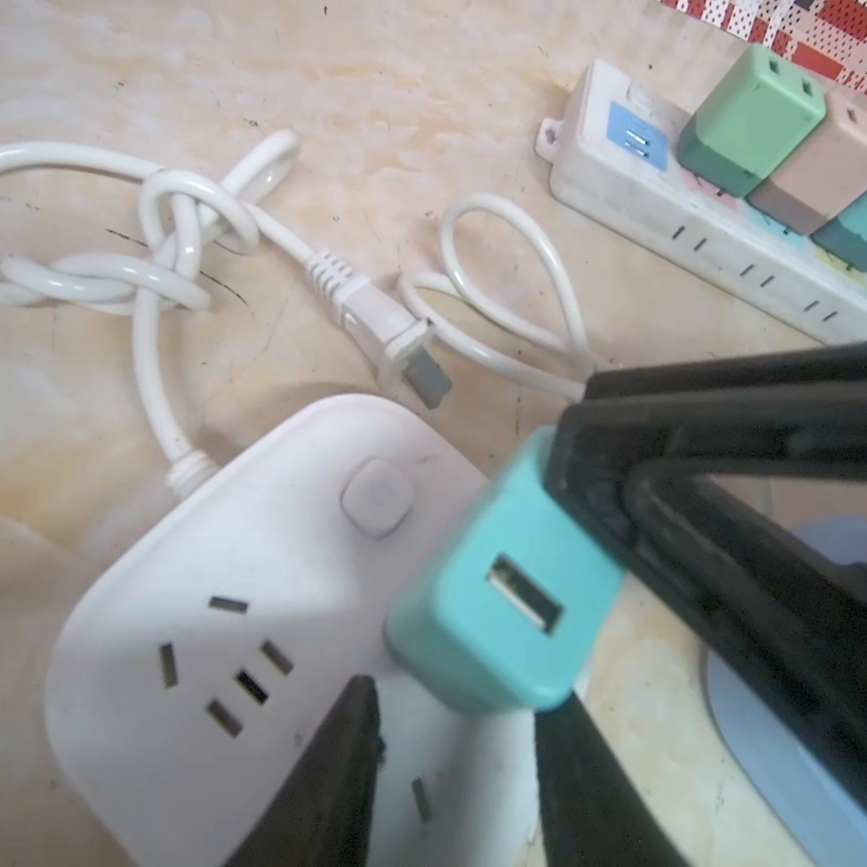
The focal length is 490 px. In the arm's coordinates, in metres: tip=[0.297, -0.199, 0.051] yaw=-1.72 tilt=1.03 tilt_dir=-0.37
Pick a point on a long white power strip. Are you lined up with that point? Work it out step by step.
Long white power strip: at (719, 240)
Where the gripper would land, going straight down: (453, 704)
Error right in the image ≈ 0.143 m
Error up in the image ≈ 0.189 m
Image right, in the arm's axes = (cos(yaw), sin(yaw)) = (cos(-1.72), sin(-1.72)) = (-0.149, -0.989)
Image up, in the arm's axes = (-sin(yaw), cos(yaw)) = (0.989, -0.149)
Move = error right × image right + error up × image up = 0.143 × (-0.149, -0.989) + 0.189 × (0.989, -0.149) = (0.166, -0.170) m
Target = tip + move = (0.297, -0.199) + (0.166, -0.170) = (0.463, -0.369) m
Length of the move = √(0.166² + (-0.170)²) = 0.238 m
Lined up (within 0.02 m)? 0.238 ≥ 0.02, so no
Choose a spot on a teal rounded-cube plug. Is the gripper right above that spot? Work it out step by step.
Teal rounded-cube plug: at (502, 600)
Where the gripper would land, going straight down: (453, 704)
Error right in the image ≈ -0.003 m
Error up in the image ≈ 0.012 m
Image right, in the arm's axes = (cos(yaw), sin(yaw)) = (cos(-1.72), sin(-1.72)) = (-0.149, -0.989)
Image up, in the arm's axes = (-sin(yaw), cos(yaw)) = (0.989, -0.149)
Move = error right × image right + error up × image up = -0.003 × (-0.149, -0.989) + 0.012 × (0.989, -0.149) = (0.012, 0.001) m
Target = tip + move = (0.297, -0.199) + (0.012, 0.001) = (0.309, -0.198) m
Length of the move = √(0.012² + 0.001²) = 0.012 m
Lined up (within 0.02 m)? 0.012 < 0.02, so yes
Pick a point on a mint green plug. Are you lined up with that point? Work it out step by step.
Mint green plug: at (749, 119)
Where the gripper would land, going straight down: (453, 704)
Error right in the image ≈ 0.129 m
Error up in the image ≈ 0.214 m
Image right, in the arm's axes = (cos(yaw), sin(yaw)) = (cos(-1.72), sin(-1.72)) = (-0.149, -0.989)
Image up, in the arm's axes = (-sin(yaw), cos(yaw)) = (0.989, -0.149)
Move = error right × image right + error up × image up = 0.129 × (-0.149, -0.989) + 0.214 × (0.989, -0.149) = (0.192, -0.159) m
Target = tip + move = (0.297, -0.199) + (0.192, -0.159) = (0.489, -0.358) m
Length of the move = √(0.192² + (-0.159)²) = 0.249 m
Lined up (within 0.02 m)? 0.249 ≥ 0.02, so no
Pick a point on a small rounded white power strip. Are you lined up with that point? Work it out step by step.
Small rounded white power strip: at (216, 571)
Where the gripper would land, going straight down: (453, 704)
Error right in the image ≈ -0.049 m
Error up in the image ≈ 0.023 m
Image right, in the arm's axes = (cos(yaw), sin(yaw)) = (cos(-1.72), sin(-1.72)) = (-0.149, -0.989)
Image up, in the arm's axes = (-sin(yaw), cos(yaw)) = (0.989, -0.149)
Move = error right × image right + error up × image up = -0.049 × (-0.149, -0.989) + 0.023 × (0.989, -0.149) = (0.030, 0.045) m
Target = tip + move = (0.297, -0.199) + (0.030, 0.045) = (0.327, -0.154) m
Length of the move = √(0.030² + 0.045²) = 0.054 m
Lined up (within 0.02 m)? 0.054 ≥ 0.02, so no
